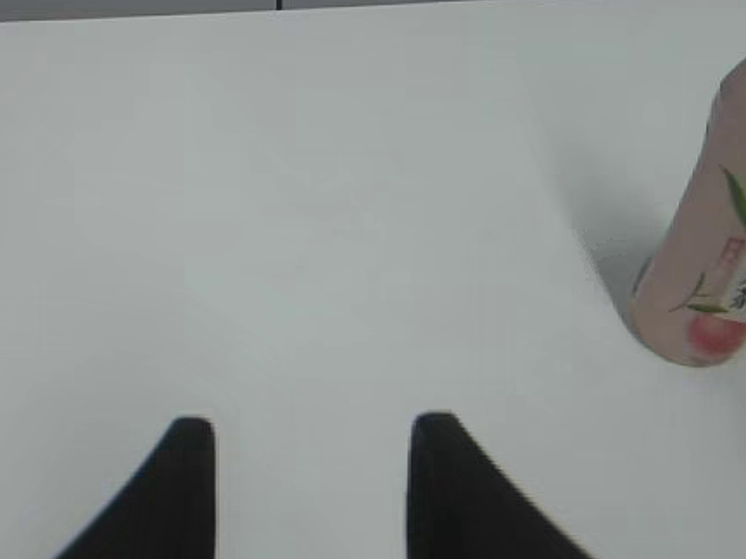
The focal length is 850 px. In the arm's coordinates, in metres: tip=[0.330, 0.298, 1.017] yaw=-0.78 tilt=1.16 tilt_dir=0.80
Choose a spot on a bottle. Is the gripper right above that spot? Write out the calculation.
Bottle: pixel (741, 206)
Spot straight below the gripper: below the picture
Error right in the picture ≈ 0.201 m
Error up in the picture ≈ 0.231 m
Picture right, in the arm's axes = (cos(yaw), sin(yaw)) = (cos(-0.78), sin(-0.78)) = (0.711, -0.703)
Picture up, in the arm's axes = (-sin(yaw), cos(yaw)) = (0.703, 0.711)
Move = error right × picture right + error up × picture up = 0.201 × (0.711, -0.703) + 0.231 × (0.703, 0.711) = (0.305, 0.023) m
Target = tip + move = (0.330, 0.298) + (0.305, 0.023) = (0.635, 0.321) m
Length of the move = √(0.305² + 0.023²) = 0.306 m
Lined up (within 0.02 m)? 0.306 ≥ 0.02, so no
